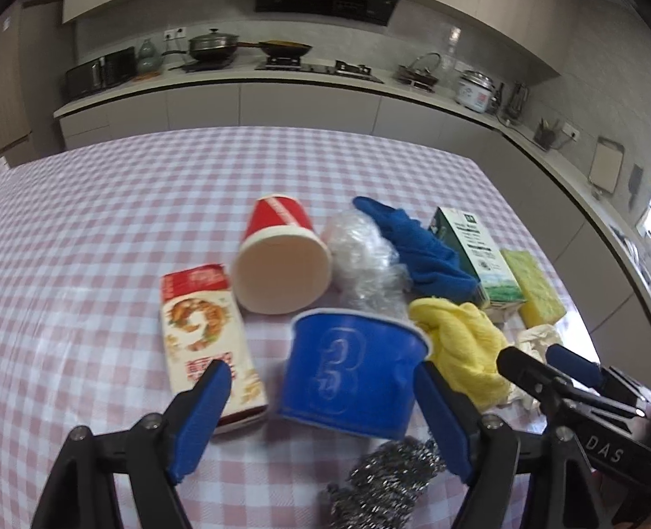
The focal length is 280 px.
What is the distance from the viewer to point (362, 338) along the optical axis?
12.0 cm

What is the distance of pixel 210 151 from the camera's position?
1.241 feet

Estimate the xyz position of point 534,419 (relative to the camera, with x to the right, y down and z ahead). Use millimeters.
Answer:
(188, 131, 168)

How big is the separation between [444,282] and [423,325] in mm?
50

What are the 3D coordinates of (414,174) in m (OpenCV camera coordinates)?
(0.141, -0.145, 0.415)

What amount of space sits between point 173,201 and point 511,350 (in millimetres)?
345

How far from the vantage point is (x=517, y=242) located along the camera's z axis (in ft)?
1.141

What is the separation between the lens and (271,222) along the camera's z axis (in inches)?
7.15

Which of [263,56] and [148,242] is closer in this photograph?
[148,242]

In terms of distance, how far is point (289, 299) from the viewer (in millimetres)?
201

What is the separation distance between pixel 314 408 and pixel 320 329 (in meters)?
0.037

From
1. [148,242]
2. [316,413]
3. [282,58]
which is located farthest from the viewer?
[282,58]

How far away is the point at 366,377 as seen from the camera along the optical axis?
112 mm

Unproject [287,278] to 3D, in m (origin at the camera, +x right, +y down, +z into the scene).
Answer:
(-0.026, 0.009, 0.189)

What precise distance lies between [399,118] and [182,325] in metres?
1.686

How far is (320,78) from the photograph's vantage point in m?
1.273

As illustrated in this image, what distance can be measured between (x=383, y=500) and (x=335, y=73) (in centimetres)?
172.6

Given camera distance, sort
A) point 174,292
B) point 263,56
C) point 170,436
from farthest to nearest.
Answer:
1. point 263,56
2. point 174,292
3. point 170,436

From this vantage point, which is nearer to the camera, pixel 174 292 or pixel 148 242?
pixel 174 292

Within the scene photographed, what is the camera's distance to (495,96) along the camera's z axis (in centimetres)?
160.7

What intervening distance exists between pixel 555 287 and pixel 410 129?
4.961 feet

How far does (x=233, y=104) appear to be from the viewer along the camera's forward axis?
1.314 metres

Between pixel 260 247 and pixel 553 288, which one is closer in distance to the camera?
pixel 260 247
